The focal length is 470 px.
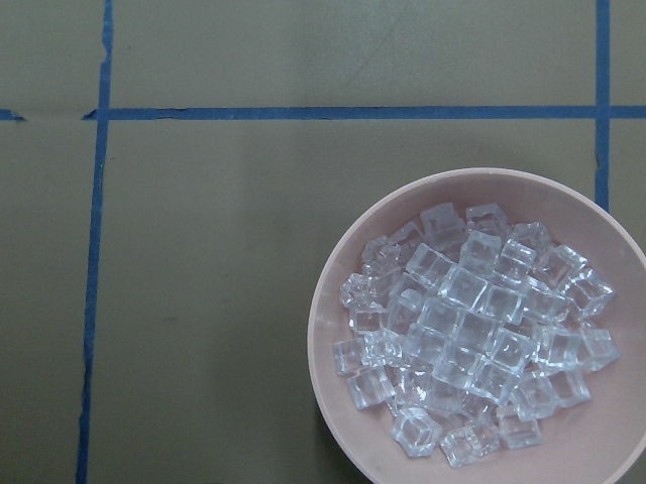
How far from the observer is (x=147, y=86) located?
396mm

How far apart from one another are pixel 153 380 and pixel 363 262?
20.4 centimetres

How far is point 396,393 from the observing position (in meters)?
0.315

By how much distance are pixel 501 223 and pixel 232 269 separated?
0.683 feet

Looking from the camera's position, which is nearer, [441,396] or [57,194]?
[441,396]

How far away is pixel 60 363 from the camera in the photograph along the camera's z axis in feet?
1.291

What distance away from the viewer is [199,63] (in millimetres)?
392

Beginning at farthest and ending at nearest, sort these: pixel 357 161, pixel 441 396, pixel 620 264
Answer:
pixel 357 161, pixel 441 396, pixel 620 264

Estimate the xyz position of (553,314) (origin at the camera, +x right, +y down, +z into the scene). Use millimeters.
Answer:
(149, 48, 302)

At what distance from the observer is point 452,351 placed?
0.303 meters

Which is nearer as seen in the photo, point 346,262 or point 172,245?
point 346,262

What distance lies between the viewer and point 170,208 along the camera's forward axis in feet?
1.278

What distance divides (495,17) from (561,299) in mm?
225

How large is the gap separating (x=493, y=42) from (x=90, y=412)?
445mm

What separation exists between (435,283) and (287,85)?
202mm

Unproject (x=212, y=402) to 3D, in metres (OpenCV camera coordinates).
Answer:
(-0.090, 0.132, 0.378)

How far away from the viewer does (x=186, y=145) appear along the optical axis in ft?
1.280

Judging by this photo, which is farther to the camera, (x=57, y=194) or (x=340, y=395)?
(x=57, y=194)

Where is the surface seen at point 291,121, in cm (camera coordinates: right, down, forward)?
(-2.7, -9.7, 38.2)

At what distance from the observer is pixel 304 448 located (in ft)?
1.205

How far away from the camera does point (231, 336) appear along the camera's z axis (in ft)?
1.243

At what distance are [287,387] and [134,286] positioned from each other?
0.498ft

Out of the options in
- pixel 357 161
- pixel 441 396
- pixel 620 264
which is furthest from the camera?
pixel 357 161
